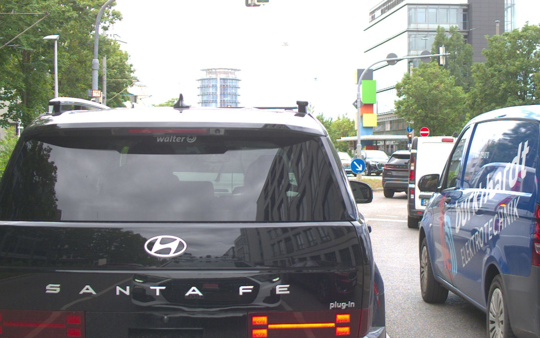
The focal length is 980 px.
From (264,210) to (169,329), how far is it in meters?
0.61

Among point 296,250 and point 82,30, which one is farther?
point 82,30

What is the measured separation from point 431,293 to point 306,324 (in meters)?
6.41

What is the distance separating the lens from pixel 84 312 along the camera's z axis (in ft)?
12.5

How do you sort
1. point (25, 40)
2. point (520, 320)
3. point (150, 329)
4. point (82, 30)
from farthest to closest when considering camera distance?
point (82, 30), point (25, 40), point (520, 320), point (150, 329)

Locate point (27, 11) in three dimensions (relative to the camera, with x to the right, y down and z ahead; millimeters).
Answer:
(-10183, -6547, 41205)

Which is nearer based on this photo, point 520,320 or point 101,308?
point 101,308

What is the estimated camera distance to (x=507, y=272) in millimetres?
6516

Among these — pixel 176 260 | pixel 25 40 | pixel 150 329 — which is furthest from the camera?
pixel 25 40

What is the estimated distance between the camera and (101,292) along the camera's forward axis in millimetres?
3857

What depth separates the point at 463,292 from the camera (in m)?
8.39

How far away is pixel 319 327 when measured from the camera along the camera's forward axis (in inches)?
152

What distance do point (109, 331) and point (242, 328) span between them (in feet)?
1.70

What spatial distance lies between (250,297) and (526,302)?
2818mm

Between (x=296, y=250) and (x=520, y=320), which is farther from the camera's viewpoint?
(x=520, y=320)

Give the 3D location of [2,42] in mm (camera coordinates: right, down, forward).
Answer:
(-11283, -5284, 41336)

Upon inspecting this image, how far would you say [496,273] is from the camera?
691 centimetres

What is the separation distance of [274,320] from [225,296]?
213 millimetres

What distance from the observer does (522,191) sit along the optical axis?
256 inches

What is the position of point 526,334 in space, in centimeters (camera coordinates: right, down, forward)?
(161, 103, 619)

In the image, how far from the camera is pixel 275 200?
4.40 metres

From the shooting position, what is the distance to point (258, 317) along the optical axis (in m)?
3.76

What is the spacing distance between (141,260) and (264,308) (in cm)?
53
